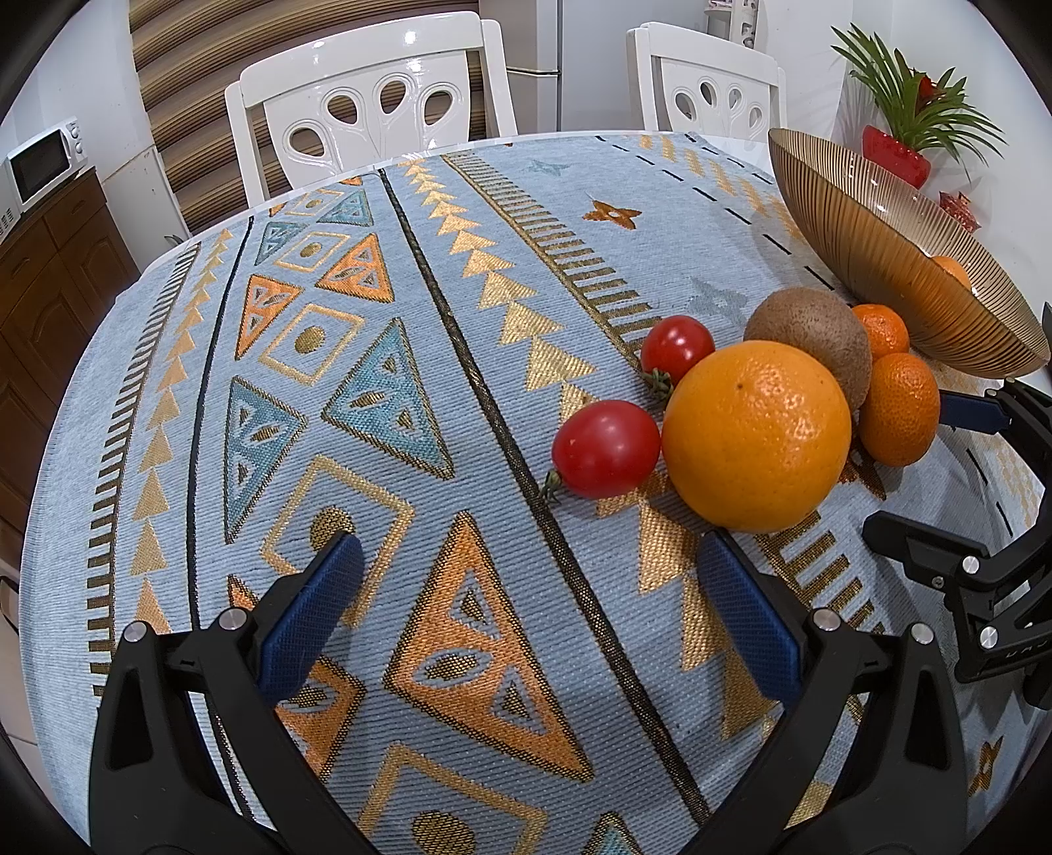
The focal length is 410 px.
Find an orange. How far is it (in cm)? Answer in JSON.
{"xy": [757, 423], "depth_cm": 8.7}
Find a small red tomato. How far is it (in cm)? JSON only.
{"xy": [608, 446], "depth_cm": 10.8}
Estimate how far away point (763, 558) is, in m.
0.109
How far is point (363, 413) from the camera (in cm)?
14.5
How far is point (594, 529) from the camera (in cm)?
11.8
